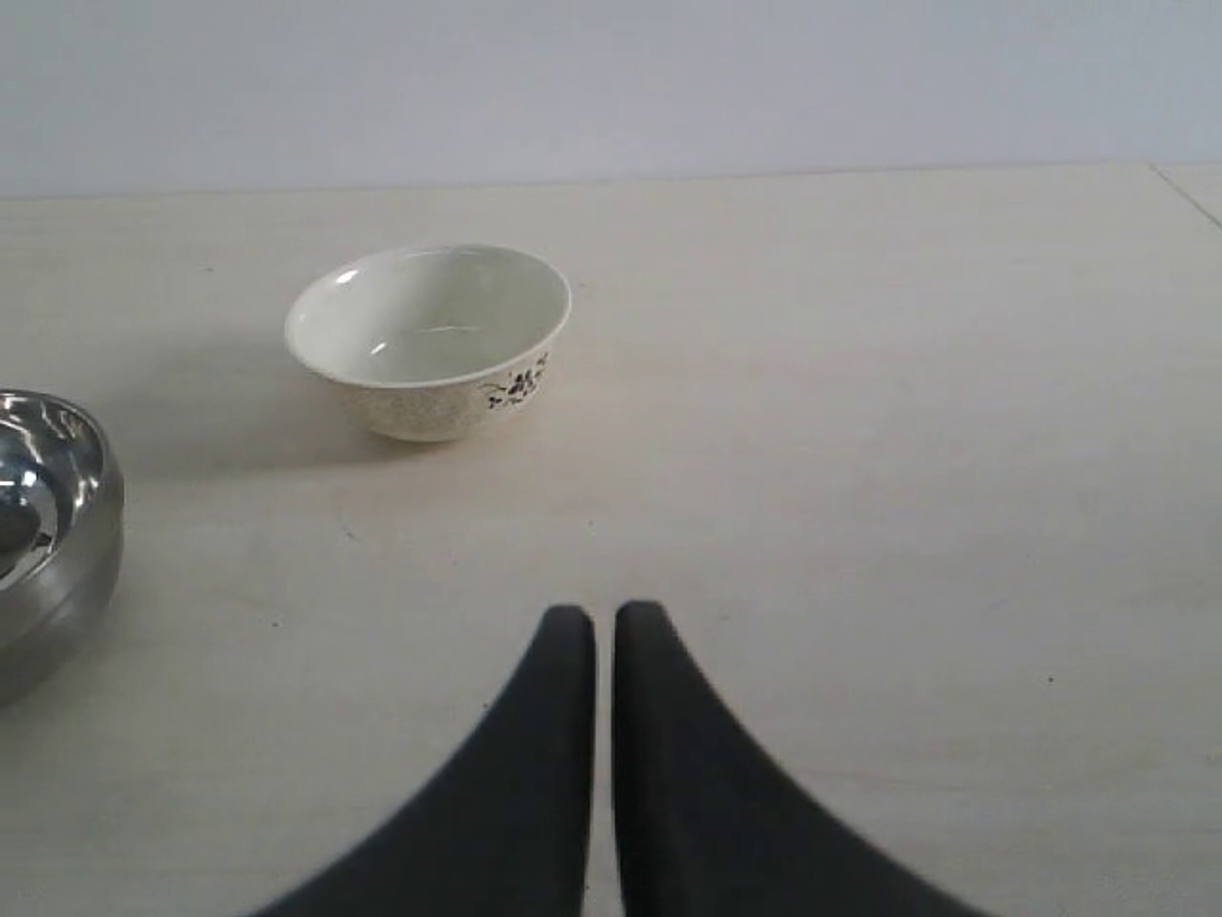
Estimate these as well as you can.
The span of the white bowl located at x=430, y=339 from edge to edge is 11.0 centimetres.
